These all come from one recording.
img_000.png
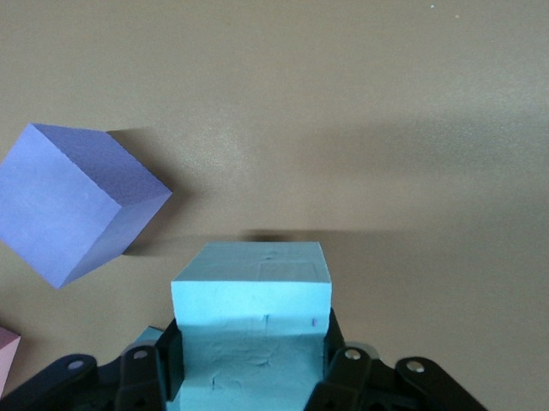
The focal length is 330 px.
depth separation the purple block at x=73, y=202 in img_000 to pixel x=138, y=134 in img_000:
5.0 cm.
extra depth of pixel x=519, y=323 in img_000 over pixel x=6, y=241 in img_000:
3.6 cm.
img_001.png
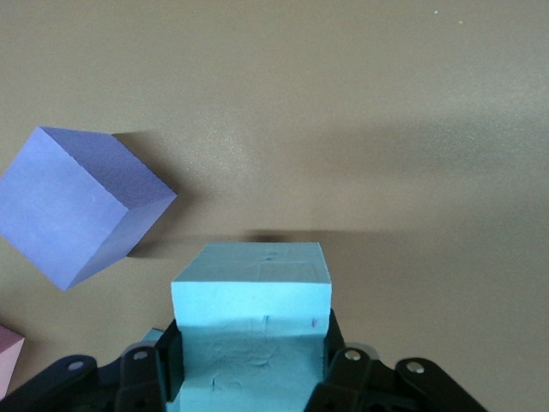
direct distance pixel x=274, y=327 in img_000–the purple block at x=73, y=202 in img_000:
11.6 cm.
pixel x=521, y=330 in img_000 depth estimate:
20.8 cm.
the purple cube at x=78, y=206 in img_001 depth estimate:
16.5 cm.
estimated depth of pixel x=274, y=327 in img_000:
12.9 cm.
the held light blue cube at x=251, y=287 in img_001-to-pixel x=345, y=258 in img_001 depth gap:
8.6 cm.
